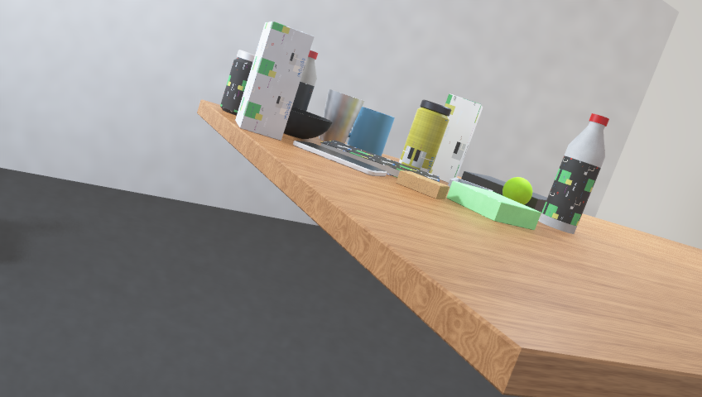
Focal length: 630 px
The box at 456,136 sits 48.4 inches from the camera.
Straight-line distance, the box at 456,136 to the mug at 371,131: 7.0 inches.
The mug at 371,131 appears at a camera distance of 51.0 inches.
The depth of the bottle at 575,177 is 41.4 inches.
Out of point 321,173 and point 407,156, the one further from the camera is point 407,156.
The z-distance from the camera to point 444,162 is 48.8 inches.
